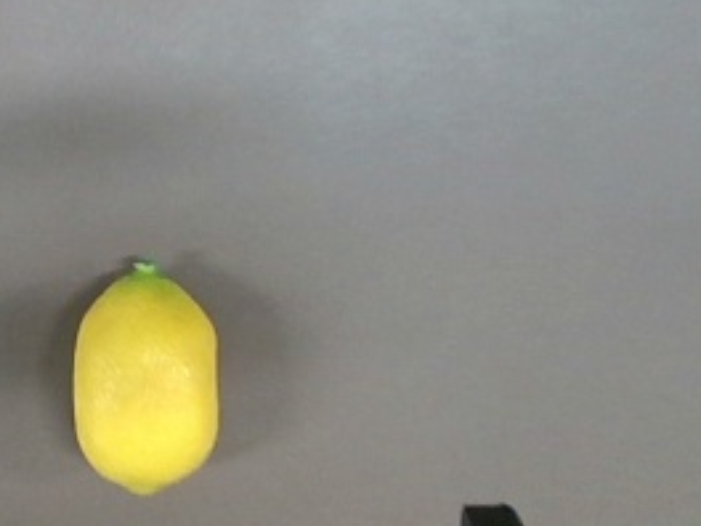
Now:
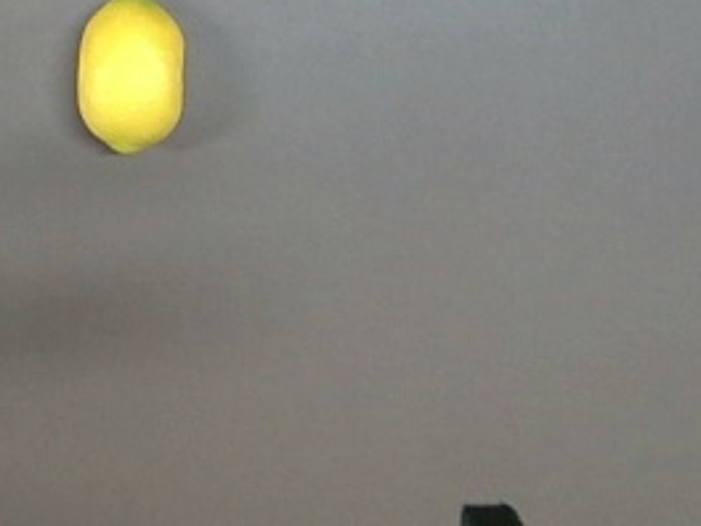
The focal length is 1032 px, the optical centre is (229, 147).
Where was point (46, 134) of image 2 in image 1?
[32, 452]
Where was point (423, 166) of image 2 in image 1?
[547, 465]
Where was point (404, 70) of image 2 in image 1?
[516, 340]
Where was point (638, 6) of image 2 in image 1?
out of view
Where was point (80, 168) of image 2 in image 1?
[81, 495]
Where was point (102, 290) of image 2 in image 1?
out of view
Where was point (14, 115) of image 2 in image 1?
out of view
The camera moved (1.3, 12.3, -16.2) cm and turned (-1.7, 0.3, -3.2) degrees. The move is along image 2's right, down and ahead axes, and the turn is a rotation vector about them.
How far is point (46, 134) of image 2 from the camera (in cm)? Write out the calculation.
In image 1: (32, 452)
Lens distortion: small
Without the rotation = (32, 452) rotated by (1.7, -0.3, 3.2) degrees = (12, 408)
Parallax in y = 408 − 134 = 274 px
Pixels from centre = 408 − 147 = 261 px
Depth = (focal length × move down − pixels from centre × move ahead) ÷ parallax = (1032 × 12.3 − 261 × (-16.2)) ÷ 274 = (12693.6 − (-4228.2)) ÷ 274 = 16921.8 ÷ 274 = 61.8 cm
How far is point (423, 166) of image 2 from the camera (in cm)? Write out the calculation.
In image 1: (547, 465)
Lens distortion: small
Without the rotation = (547, 465) rotated by (1.7, -0.3, 3.2) degrees = (521, 448)
Parallax in y = 448 − 166 = 282 px
Pixels from centre = 448 − 147 = 301 px
Depth = (focal length × move down − pixels from centre × move ahead) ÷ parallax = (1032 × 12.3 − 301 × (-16.2)) ÷ 282 = (12693.6 − (-4876.2)) ÷ 282 = 17569.8 ÷ 282 = 62.3 cm
